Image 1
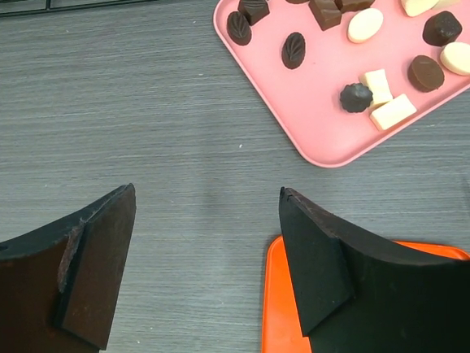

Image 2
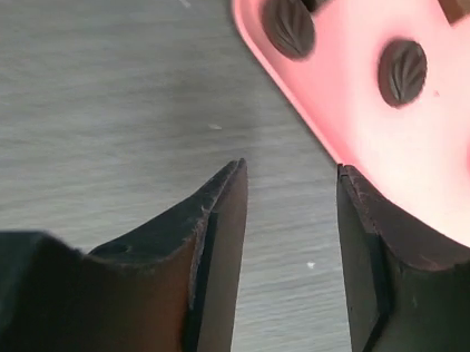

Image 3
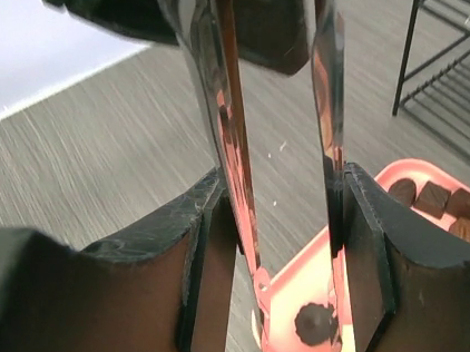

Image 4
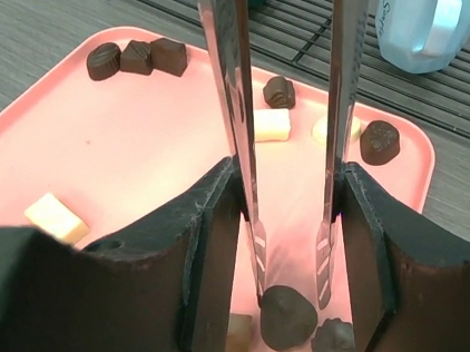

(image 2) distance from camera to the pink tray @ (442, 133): 242 mm.
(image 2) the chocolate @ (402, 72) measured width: 24 mm.
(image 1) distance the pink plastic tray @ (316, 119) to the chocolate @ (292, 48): 76 mm.
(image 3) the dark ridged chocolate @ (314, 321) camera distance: 312 mm.
